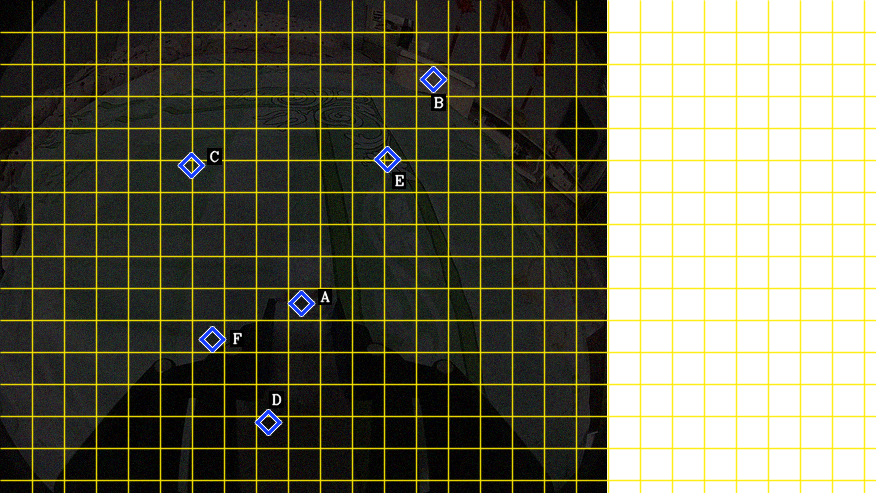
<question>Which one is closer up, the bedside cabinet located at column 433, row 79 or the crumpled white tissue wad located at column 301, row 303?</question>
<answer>crumpled white tissue wad</answer>
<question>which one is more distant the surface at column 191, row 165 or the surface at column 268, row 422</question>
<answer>surface at column 191, row 165</answer>
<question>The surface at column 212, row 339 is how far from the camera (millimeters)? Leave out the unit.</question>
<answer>113</answer>
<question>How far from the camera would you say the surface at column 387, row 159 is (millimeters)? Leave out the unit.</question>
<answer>228</answer>
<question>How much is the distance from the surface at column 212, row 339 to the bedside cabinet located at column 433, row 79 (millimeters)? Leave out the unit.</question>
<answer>1221</answer>
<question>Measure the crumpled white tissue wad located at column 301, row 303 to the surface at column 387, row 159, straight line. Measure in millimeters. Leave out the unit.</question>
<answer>193</answer>
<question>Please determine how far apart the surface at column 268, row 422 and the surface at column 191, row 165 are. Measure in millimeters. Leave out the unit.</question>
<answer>216</answer>
